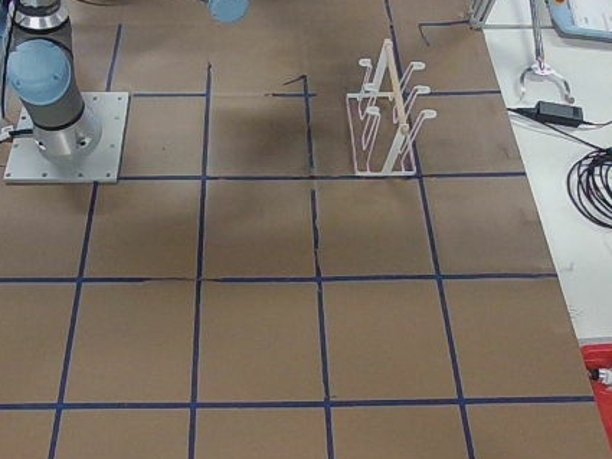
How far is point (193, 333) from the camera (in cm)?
100.8
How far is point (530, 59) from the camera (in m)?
1.442
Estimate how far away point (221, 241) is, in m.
1.102
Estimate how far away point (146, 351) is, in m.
0.992
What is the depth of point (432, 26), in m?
1.405
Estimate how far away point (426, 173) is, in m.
1.178
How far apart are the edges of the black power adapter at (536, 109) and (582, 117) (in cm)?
11.4
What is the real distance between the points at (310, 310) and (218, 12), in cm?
58.5
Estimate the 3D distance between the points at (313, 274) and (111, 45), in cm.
80.7
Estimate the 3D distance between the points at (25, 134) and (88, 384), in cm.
59.5
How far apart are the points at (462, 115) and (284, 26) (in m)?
0.515
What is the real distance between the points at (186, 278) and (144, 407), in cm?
25.2
